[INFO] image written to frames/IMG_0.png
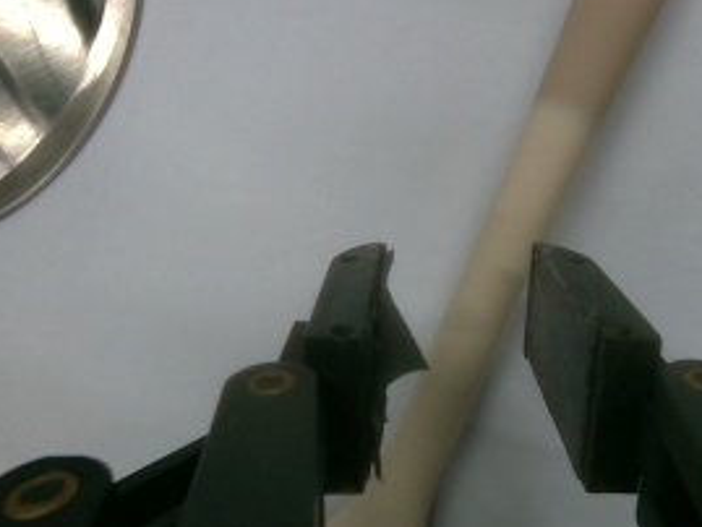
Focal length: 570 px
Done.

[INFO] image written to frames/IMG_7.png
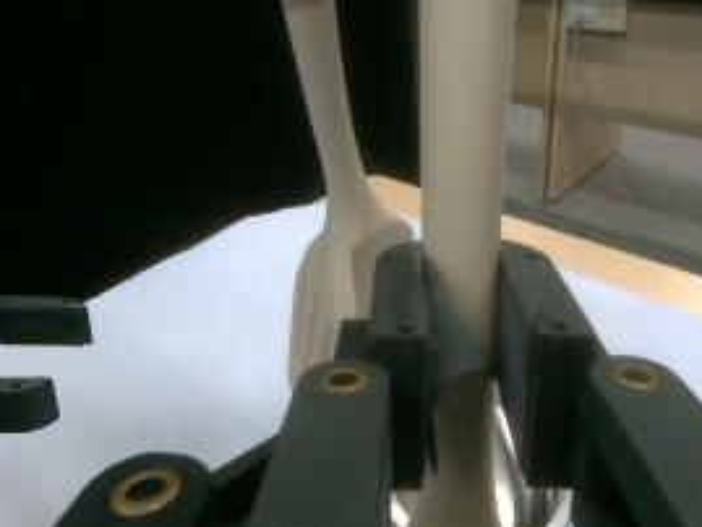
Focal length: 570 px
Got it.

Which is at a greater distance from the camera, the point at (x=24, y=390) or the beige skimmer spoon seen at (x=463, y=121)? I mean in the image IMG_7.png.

The point at (x=24, y=390).

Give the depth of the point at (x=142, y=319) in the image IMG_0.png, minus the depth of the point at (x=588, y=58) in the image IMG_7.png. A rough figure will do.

-1270 mm.

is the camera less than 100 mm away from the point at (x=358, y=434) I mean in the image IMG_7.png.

Yes.

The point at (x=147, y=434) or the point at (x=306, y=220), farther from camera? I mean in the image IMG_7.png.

The point at (x=306, y=220).

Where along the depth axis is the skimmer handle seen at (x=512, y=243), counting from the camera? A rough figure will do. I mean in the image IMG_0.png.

122 mm.

